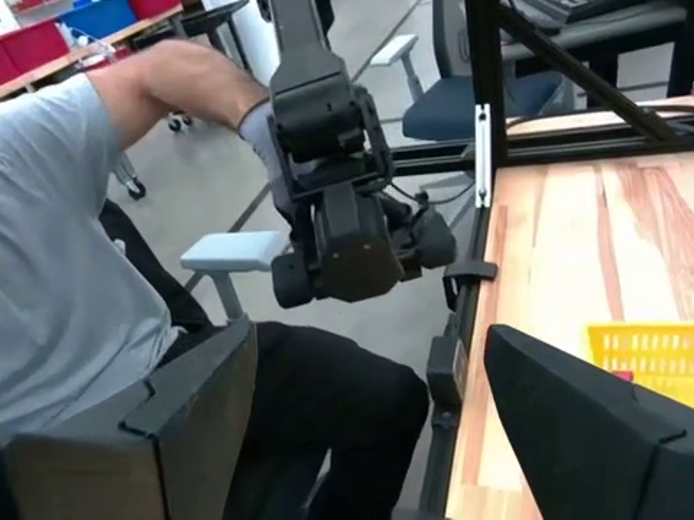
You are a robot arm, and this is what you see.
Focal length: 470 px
Question: What distance separates point (x=619, y=369) from the grey shirt at (x=25, y=275), in millimetres?
Answer: about 603mm

Question: Depth to the grey shirt at (x=25, y=275), please. (Unit: millimetres)
Answer: about 499mm

Question: Range to point (x=623, y=182), in millimetres?
Answer: about 646mm

